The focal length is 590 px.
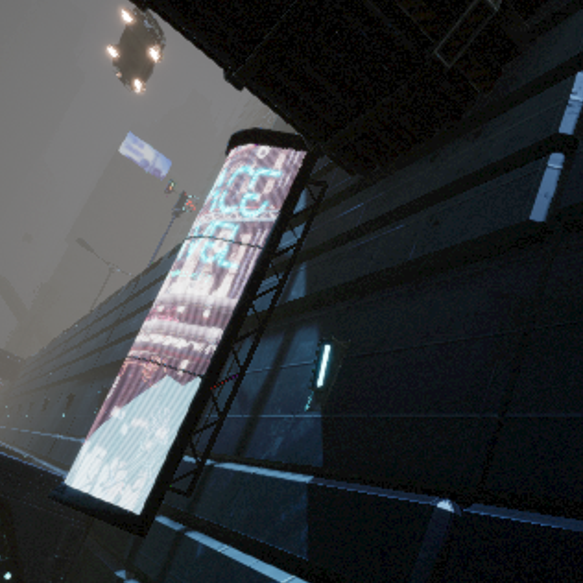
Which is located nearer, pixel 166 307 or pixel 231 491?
pixel 231 491

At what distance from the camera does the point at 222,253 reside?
11.6m

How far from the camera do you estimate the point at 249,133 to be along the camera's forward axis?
10.5m

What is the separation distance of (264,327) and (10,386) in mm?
53033

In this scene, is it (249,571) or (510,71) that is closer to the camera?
(249,571)

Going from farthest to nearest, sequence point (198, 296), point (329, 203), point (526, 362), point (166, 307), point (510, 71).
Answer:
point (166, 307), point (198, 296), point (329, 203), point (510, 71), point (526, 362)

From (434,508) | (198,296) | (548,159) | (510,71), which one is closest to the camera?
(434,508)

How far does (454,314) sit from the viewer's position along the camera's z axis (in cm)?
543

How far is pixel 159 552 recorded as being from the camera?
298 inches

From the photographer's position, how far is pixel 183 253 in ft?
55.9

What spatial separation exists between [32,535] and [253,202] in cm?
788

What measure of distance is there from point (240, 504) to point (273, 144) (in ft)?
20.0

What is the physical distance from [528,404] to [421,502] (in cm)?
106

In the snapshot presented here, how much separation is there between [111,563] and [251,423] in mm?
3647

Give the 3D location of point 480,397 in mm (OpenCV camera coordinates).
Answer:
(1508, 851, 4515)

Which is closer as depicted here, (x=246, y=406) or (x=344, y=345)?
(x=344, y=345)

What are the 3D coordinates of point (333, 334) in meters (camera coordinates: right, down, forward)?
(0.53, 0.57, 7.28)

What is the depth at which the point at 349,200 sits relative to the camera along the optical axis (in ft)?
28.3

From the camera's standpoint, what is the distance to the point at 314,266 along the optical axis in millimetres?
8386

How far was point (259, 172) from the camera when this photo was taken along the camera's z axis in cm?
2908

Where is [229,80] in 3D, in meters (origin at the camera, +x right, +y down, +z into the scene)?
(-0.72, -2.51, 8.04)

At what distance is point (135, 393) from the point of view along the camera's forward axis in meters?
14.3

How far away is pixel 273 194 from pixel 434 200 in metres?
5.92
